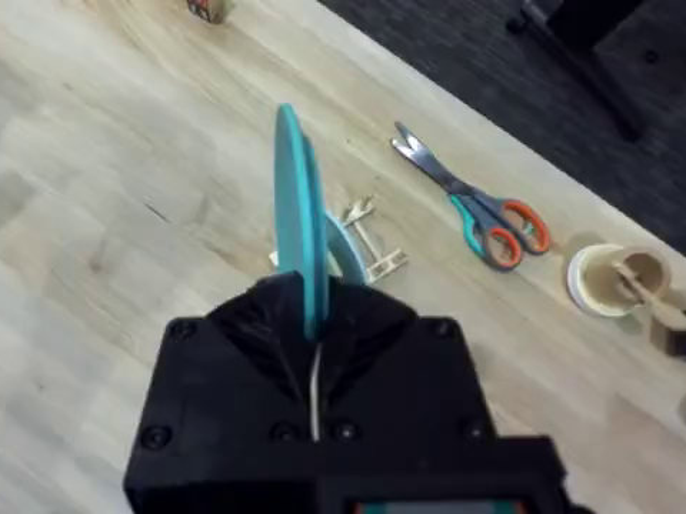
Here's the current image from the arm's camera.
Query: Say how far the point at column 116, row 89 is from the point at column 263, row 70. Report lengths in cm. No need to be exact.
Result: ~17 cm
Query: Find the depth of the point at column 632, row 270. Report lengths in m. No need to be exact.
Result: I'd say 0.56 m.
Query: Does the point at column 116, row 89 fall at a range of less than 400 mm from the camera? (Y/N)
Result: N
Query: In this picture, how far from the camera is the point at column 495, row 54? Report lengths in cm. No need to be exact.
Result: I'd say 162 cm.
